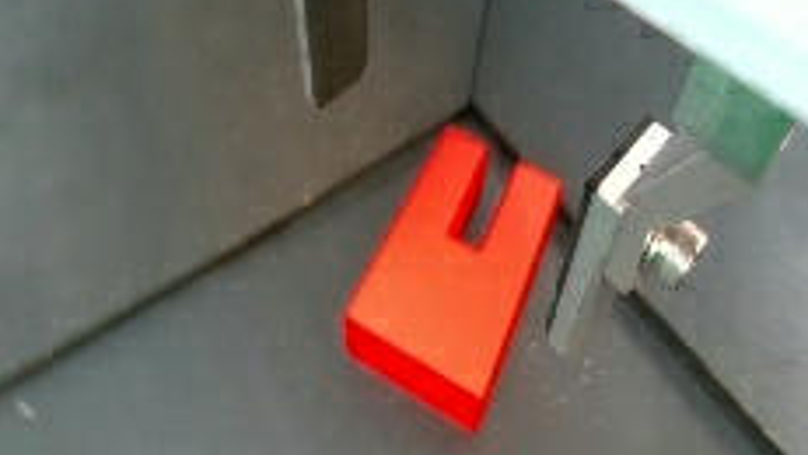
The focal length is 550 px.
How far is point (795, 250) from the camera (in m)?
0.221
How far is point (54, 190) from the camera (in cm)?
22.5
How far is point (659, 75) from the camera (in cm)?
25.6
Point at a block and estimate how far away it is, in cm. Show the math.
Location: (445, 278)
Endpoints: (387, 236), (522, 310)
Size in pixels = sqrt((522 - 387)**2 + (310 - 236)**2) = 154 px
Actual size ~ 6.3 cm
Distance = focal length * actual size / size in pixels = 550 * 6.3 / 154 = 22.5 cm
